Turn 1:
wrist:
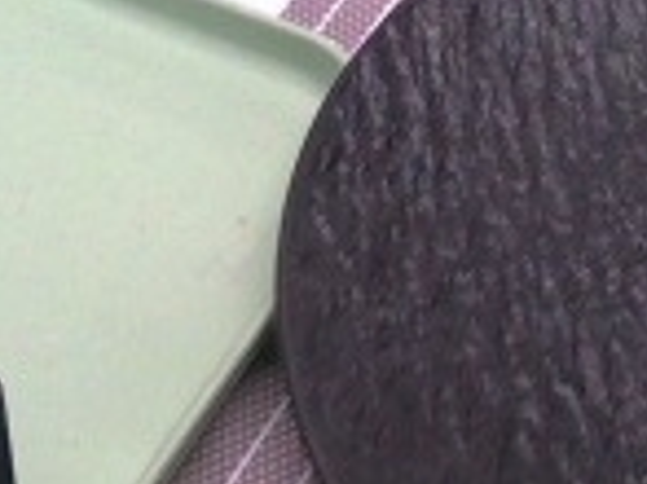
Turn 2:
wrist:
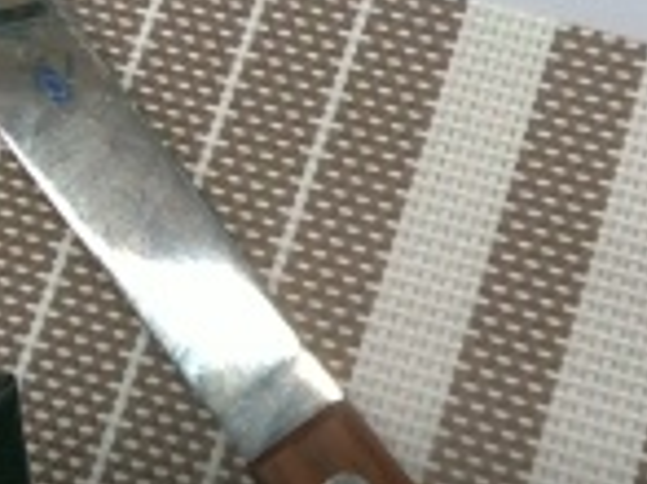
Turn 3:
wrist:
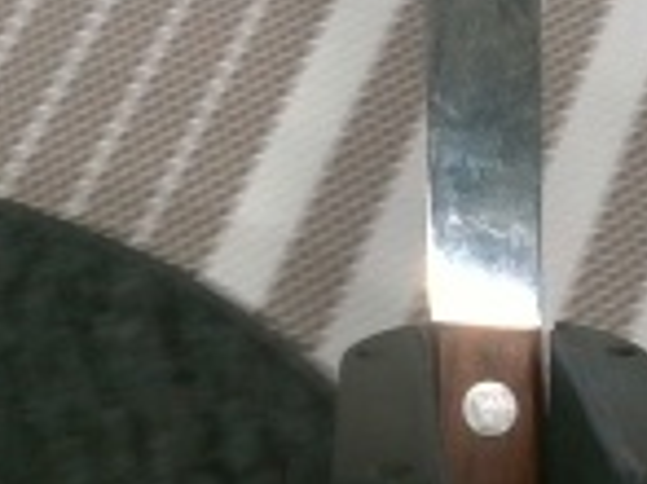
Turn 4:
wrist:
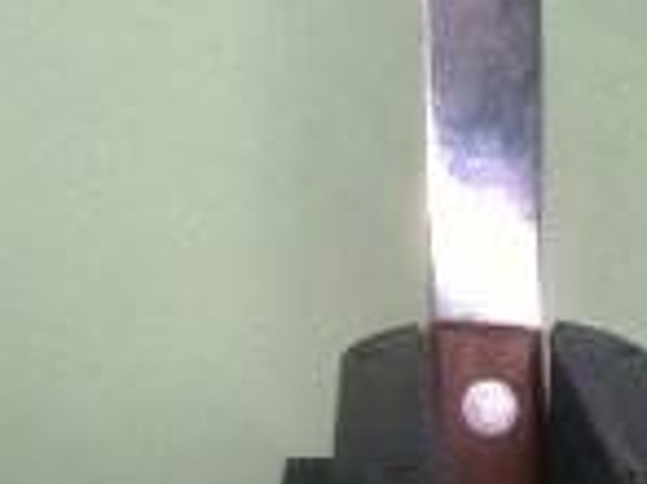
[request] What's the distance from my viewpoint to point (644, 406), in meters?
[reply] 0.084m
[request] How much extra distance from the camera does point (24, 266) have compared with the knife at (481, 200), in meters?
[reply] 0.089m
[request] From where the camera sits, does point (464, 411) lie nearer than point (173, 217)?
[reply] Yes
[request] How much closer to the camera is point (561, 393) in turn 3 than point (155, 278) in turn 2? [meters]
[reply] 0.020m
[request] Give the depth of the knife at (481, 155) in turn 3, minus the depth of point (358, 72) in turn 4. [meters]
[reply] -0.091m
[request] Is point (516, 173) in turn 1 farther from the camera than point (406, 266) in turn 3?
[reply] Yes
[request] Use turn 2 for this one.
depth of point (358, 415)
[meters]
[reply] 0.100m
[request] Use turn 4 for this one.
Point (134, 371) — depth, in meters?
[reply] 0.174m
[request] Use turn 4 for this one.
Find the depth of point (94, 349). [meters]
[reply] 0.177m
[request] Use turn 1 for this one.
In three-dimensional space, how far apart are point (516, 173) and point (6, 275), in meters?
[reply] 0.118m
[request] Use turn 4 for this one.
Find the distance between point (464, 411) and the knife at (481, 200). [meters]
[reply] 0.022m
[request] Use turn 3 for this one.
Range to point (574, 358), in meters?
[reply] 0.092m
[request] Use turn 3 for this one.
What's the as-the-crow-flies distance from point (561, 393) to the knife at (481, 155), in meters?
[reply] 0.026m
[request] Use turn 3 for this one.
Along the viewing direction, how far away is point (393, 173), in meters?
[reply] 0.162m
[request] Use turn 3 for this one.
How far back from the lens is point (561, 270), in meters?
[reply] 0.154m
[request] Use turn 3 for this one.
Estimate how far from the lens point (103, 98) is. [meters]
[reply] 0.171m
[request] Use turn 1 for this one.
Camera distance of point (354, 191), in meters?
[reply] 0.201m
